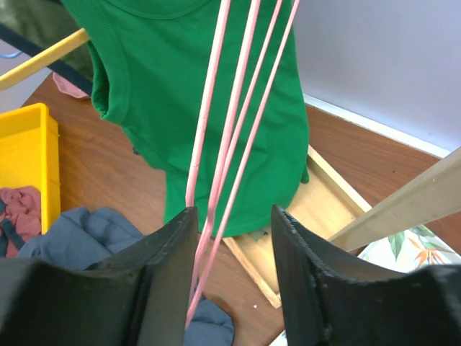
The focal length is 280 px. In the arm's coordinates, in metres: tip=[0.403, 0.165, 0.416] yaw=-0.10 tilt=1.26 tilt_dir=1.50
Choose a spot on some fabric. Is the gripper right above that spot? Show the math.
Fabric: pixel (149, 46)
Spot straight below the gripper: (257, 267)
Gap right in the image ~ -0.096 m
Gap up in the image ~ 0.194 m
Image right, in the arm's axes = (cos(yaw), sin(yaw)) = (cos(-0.10), sin(-0.10)) = (0.995, -0.100)
Image up, in the arm's axes = (-sin(yaw), cos(yaw)) = (0.100, 0.995)
Move = gap right * image right + gap up * image up = -0.096 * (0.995, -0.100) + 0.194 * (0.100, 0.995) = (-0.076, 0.203) m
Goal = tip + move = (0.403, 0.165) + (-0.076, 0.203) = (0.327, 0.368) m
Distance to move = sqrt((-0.076)**2 + 0.203**2) = 0.217 m
Lined up (within 0.02 m)? 0.217 >= 0.02, so no
